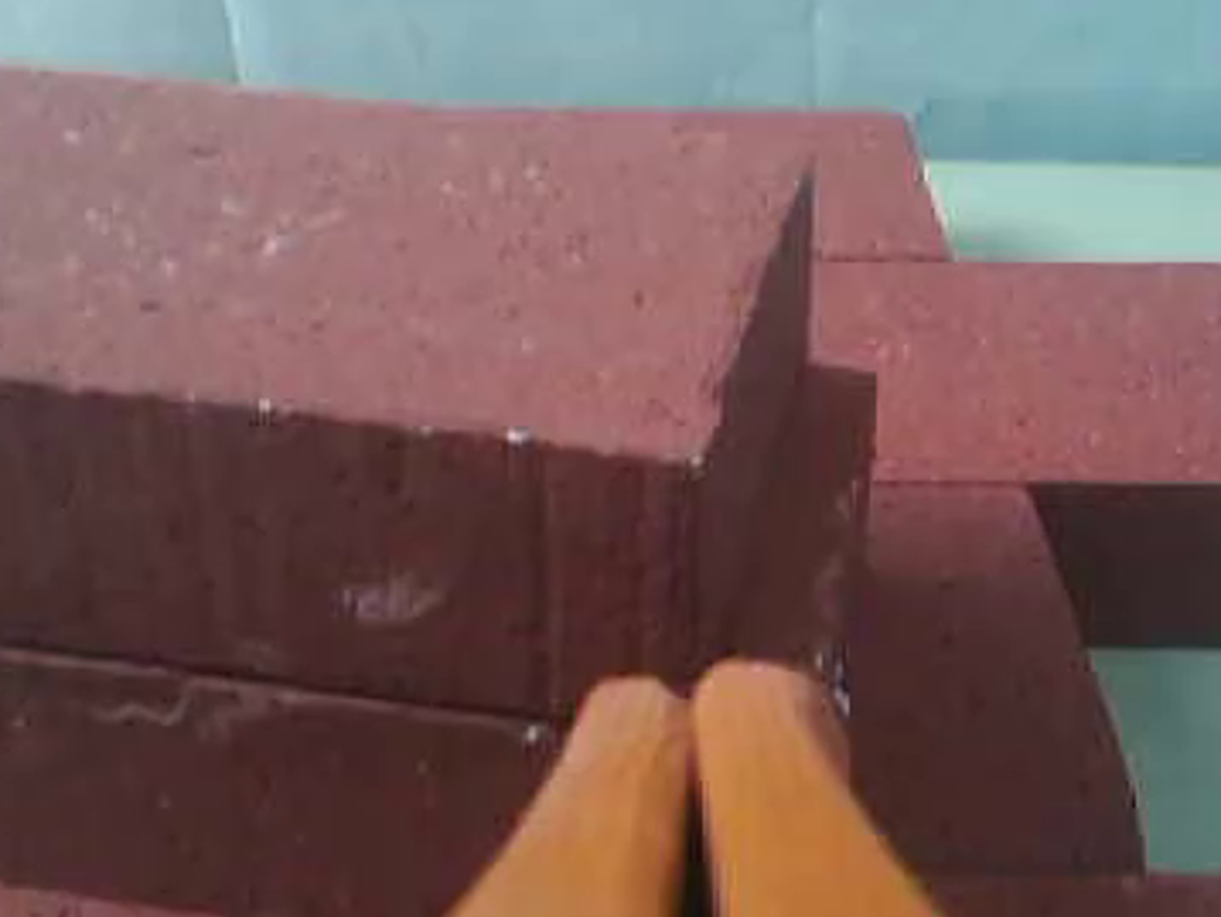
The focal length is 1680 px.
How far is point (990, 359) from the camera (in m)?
0.458
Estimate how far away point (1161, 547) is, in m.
0.418
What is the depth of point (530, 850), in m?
0.090
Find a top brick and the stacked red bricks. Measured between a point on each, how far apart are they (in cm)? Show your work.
Top brick: at (202, 240), depth ~ 27.7 cm
Stacked red bricks: at (32, 751), depth ~ 27.4 cm
Offset in the image plane ~ 8.7 cm
Depth offset = 27.7 - 27.4 = 0.3 cm
Distance = sqrt(offset in the image plane**2 + depth offset**2) = sqrt(8.7**2 + 0.3**2) = 8.7 cm
